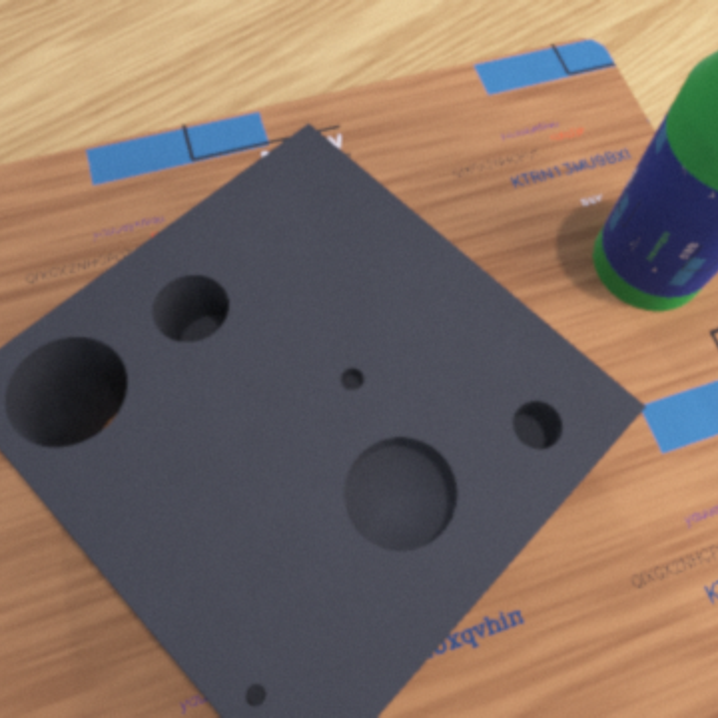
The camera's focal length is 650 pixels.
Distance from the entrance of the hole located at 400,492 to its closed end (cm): 1.1 centimeters
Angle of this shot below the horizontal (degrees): 68 deg
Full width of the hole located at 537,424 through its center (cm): 1.7 centimeters
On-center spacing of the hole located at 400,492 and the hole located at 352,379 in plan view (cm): 4.1 centimeters
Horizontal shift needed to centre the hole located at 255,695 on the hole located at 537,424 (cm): 11.7 centimeters
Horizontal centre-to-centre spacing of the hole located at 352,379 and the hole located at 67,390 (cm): 9.3 centimeters
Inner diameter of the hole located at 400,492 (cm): 3.6 centimeters
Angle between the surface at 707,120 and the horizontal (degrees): 63 deg
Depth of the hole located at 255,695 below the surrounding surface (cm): 0.4 centimeters
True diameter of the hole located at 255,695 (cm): 0.6 centimeters
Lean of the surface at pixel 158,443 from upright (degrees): 90 deg
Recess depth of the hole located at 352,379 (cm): 0.7 centimeters
